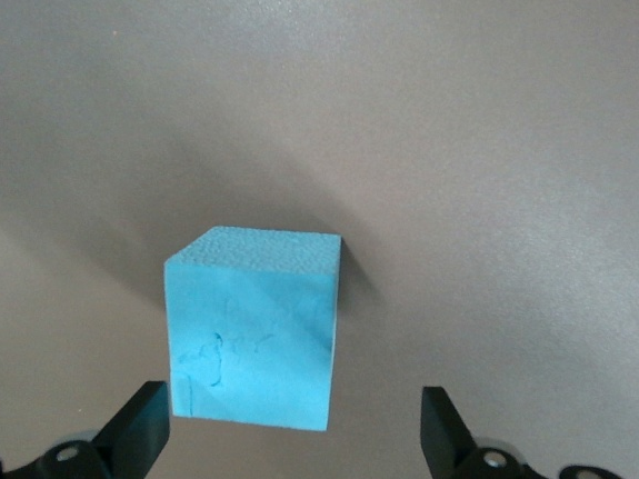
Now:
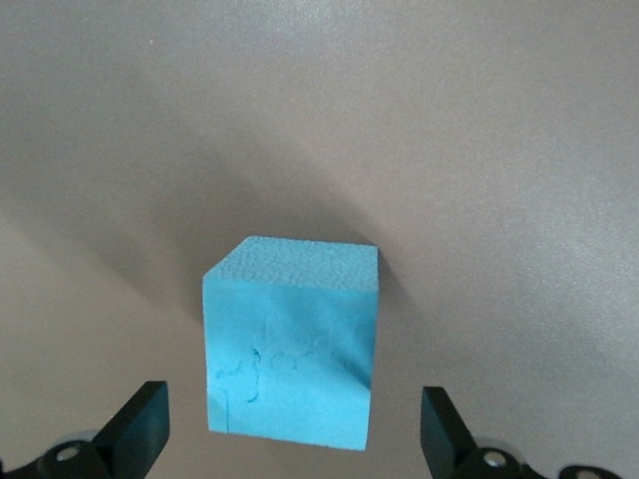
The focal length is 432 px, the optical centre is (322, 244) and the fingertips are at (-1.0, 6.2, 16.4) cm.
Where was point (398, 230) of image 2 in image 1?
[361, 219]
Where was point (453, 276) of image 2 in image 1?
[415, 263]
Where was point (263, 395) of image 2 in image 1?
[226, 378]
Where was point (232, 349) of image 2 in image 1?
[195, 334]
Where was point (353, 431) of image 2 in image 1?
[314, 412]
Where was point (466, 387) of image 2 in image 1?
[429, 371]
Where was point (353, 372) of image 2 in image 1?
[312, 354]
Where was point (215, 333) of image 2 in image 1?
[177, 319]
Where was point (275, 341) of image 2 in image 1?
[236, 324]
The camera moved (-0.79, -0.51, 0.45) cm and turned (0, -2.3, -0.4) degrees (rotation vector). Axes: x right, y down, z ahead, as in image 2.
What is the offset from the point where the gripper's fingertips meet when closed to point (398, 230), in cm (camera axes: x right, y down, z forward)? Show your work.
Same point in image 1: (361, 219)
Lens distortion: small
With the camera's turn undone = (361, 219) rotated by (0, 2.3, 0.4) degrees = (379, 219)
Shift in x = 379 - 398 = -19 px
Pixels from centre = 379 - 322 = 57 px
Depth = (focal length * move right - pixels from centre * move ahead) / shift = (432 * (-0.79) - 57 * 0.45) / (-19) = (-341.28 - 25.65) / (-19) = -366.93 / (-19) = 19.3 cm
Right of the camera = (x - centre x) * depth / focal length = (398 - 322) * 19.3 / 432 = 3.4 cm
Down from the camera = (y - centre y) * depth / focal length = (230 - 244) * 19.3 / 432 = -0.6 cm
Offset = (right, down, depth) - fingertips = (3.4, -0.6, 19.3) - (-1.0, 6.2, 16.4) = (4.4, -6.8, 2.9) cm
Is that point where the fingertips would close? no
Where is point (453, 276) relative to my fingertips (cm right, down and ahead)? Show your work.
Same point in image 1: (415, 263)
Lens distortion: small
With the camera's turn undone = (415, 263) rotated by (0, 2.3, 0.4) degrees = (433, 264)
Shift in x = 433 - 453 = -20 px
Pixels from centre = 433 - 322 = 111 px
Depth = (focal length * move right - pixels from centre * move ahead) / shift = (432 * (-0.79) - 111 * 0.45) / (-20) = (-341.28 - 49.95) / (-20) = -391.23 / (-20) = 19.6 cm
Right of the camera = (x - centre x) * depth / focal length = (453 - 322) * 19.6 / 432 = 5.9 cm
Down from the camera = (y - centre y) * depth / focal length = (276 - 244) * 19.6 / 432 = 1.5 cm
Offset = (right, down, depth) - fingertips = (5.9, 1.5, 19.6) - (-1.0, 6.2, 16.4) = (6.9, -4.7, 3.2) cm
Is that point where the fingertips would close? no
